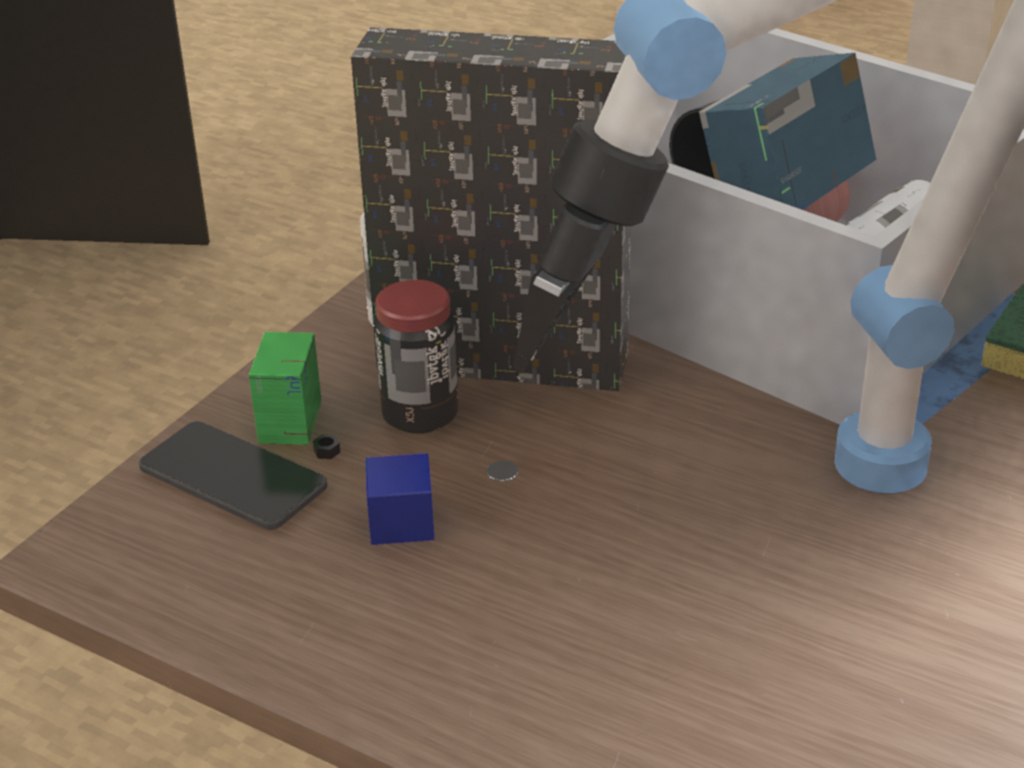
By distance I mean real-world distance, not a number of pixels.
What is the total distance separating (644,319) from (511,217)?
187mm

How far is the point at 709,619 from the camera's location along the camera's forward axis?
1117 mm

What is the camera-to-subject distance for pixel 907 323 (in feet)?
3.73

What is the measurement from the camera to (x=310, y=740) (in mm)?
1052

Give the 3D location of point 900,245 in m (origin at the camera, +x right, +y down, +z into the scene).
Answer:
(0.294, -0.105, 1.216)

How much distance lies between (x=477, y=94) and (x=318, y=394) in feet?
0.94

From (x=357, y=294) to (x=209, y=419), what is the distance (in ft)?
0.71

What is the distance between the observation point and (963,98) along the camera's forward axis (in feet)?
4.65

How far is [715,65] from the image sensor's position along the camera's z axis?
991 millimetres

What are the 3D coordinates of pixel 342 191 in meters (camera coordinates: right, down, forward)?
(-0.366, -0.416, 3.476)

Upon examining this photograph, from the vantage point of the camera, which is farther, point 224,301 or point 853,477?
point 224,301

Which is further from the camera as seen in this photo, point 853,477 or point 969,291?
point 969,291

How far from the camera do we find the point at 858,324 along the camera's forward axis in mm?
1239

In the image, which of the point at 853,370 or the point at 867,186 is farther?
the point at 867,186

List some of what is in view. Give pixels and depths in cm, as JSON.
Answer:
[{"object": "phone", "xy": [234, 475], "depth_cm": 124.7}, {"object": "cube", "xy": [399, 499], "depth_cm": 116.5}]

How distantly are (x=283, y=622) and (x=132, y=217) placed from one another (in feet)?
7.51

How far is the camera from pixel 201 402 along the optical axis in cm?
134.2

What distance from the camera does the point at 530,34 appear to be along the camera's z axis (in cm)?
415.0
